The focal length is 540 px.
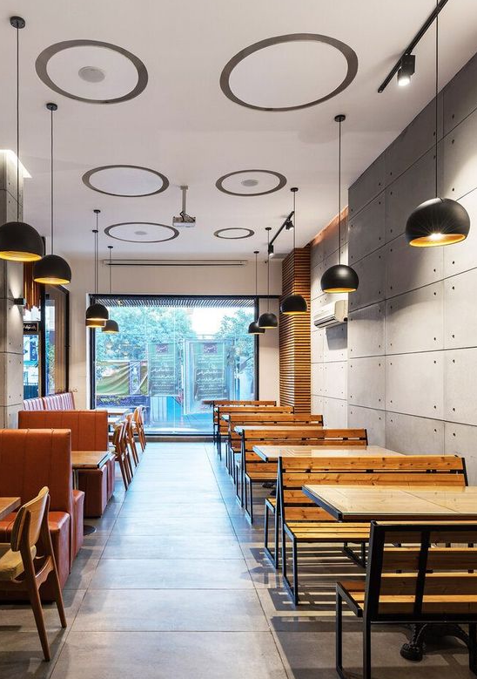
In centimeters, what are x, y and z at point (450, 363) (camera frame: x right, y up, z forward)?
(183, -21, 464)

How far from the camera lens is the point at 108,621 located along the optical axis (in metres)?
3.35

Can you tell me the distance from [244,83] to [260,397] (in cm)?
878

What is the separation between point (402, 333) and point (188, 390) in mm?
8385

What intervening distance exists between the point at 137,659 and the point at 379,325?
4599 millimetres

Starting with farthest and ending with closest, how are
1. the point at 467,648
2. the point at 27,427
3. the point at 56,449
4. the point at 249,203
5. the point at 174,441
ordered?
the point at 174,441 > the point at 249,203 > the point at 27,427 > the point at 56,449 > the point at 467,648

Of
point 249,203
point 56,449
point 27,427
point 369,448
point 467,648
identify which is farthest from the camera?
point 249,203

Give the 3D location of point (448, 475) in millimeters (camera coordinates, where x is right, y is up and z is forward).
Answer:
(1546, -1000, 3931)

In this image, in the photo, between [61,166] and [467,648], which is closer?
[467,648]

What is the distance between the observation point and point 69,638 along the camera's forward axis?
312cm

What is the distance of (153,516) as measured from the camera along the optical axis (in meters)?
5.85

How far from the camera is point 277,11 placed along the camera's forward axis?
3.95m

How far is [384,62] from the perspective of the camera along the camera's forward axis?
15.1 ft

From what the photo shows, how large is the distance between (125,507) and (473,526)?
4.81 meters

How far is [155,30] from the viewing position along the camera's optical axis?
164 inches

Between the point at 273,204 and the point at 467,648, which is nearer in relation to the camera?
the point at 467,648

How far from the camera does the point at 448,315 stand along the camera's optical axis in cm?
472

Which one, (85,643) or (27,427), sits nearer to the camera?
(85,643)

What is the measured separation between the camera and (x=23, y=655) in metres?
2.92

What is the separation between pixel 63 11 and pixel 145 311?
31.4ft

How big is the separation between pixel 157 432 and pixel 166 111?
8.92m

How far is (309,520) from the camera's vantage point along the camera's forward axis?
395 cm

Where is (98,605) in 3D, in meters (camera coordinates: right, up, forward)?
(-0.94, -1.78, 3.58)
